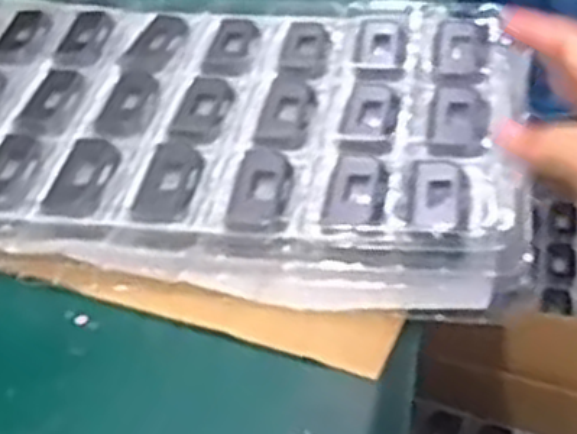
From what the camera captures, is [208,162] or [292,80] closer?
[208,162]

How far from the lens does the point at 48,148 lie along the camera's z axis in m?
0.713

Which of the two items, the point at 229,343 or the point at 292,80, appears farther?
the point at 292,80

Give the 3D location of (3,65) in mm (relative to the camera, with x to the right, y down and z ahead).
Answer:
(-225, -119, 806)

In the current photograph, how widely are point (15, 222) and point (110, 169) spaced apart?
7.4 centimetres

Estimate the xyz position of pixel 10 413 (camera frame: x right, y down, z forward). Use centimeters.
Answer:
(-15.4, 10.9, 57.6)

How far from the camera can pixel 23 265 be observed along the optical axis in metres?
0.659

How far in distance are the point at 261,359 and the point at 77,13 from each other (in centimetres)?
39.7

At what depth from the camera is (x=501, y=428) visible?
124.4 cm

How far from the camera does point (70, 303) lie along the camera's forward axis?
64.4cm

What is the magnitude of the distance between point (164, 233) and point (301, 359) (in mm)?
117

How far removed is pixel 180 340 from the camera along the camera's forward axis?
2.042 ft

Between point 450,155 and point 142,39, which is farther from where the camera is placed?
point 142,39

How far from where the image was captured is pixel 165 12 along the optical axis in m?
0.861

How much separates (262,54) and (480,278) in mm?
279

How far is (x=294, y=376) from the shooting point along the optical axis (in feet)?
1.963

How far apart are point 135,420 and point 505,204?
242 mm

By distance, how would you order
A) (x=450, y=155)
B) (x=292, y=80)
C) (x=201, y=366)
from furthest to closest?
(x=292, y=80)
(x=450, y=155)
(x=201, y=366)

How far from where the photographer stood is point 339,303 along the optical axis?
2.049ft

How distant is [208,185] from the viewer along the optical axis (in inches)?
26.61

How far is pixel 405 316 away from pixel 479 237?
0.063 m

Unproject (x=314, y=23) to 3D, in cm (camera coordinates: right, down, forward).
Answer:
(2.1, -15.4, 82.8)

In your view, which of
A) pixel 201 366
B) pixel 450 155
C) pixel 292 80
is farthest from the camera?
pixel 292 80
